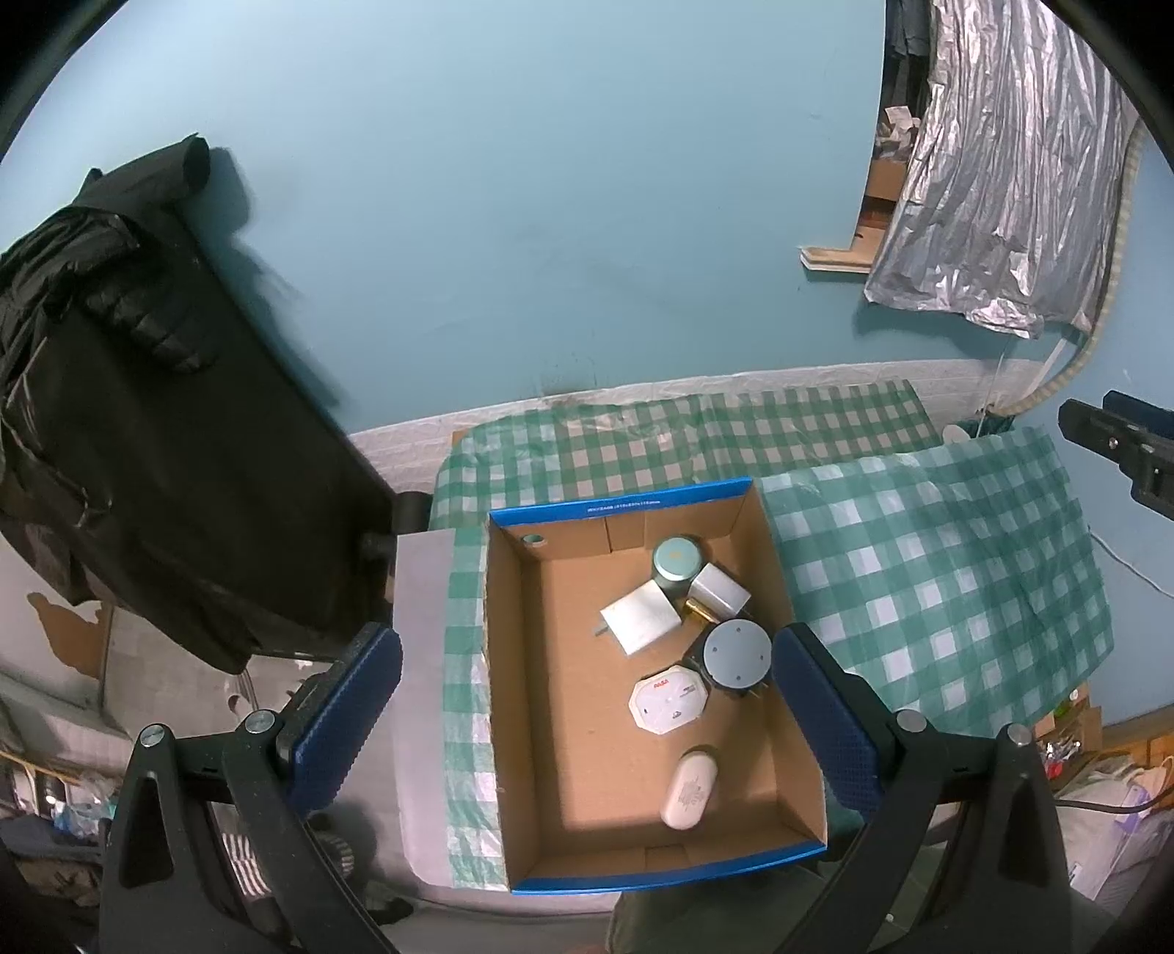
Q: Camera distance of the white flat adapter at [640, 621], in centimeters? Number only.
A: 39.3
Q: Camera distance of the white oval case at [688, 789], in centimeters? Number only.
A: 31.2
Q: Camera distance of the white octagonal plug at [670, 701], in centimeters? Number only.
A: 35.9
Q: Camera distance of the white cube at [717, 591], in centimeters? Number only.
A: 37.7
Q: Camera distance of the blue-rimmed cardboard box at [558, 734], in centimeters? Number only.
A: 37.3
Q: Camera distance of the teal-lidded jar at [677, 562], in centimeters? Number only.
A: 38.1
